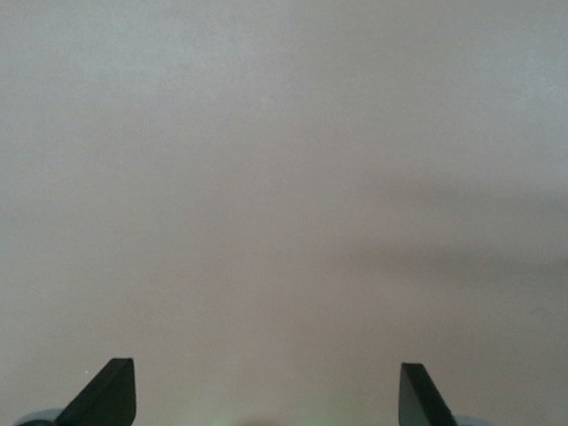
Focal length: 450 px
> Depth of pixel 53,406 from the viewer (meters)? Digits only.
0.72
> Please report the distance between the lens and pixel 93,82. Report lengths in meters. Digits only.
0.60
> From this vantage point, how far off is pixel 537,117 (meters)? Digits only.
0.56
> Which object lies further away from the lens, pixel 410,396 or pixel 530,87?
pixel 530,87
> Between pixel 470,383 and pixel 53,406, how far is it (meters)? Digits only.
0.65
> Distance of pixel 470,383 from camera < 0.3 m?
No.
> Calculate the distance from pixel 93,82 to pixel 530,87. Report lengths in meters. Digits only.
0.57
